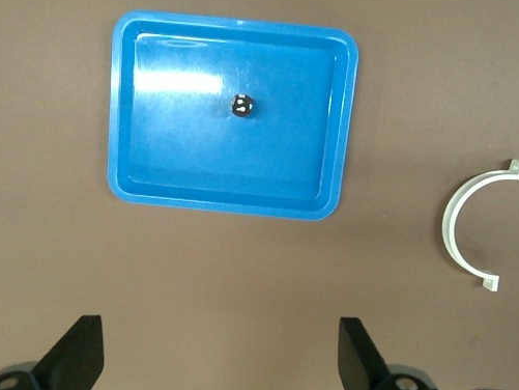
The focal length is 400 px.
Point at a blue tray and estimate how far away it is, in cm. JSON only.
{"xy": [261, 151], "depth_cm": 59.1}
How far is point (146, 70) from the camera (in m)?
0.57
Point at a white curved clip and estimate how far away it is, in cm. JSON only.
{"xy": [517, 167], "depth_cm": 57.2}
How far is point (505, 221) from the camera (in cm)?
60.5
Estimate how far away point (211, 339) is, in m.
0.65
